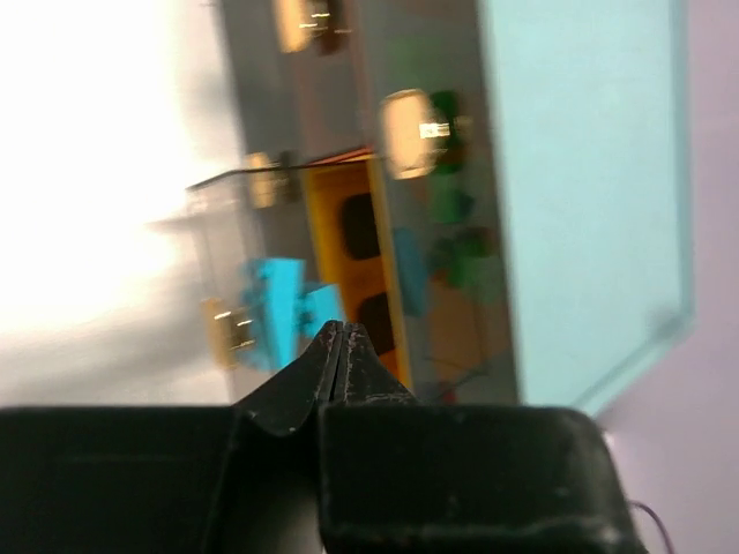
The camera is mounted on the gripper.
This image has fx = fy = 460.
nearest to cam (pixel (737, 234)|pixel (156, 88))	pixel (156, 88)
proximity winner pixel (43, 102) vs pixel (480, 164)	pixel (480, 164)
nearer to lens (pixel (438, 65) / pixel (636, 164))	pixel (438, 65)
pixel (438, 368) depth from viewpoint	248 mm
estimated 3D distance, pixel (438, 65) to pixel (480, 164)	49 mm
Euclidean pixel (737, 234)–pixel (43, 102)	813 mm
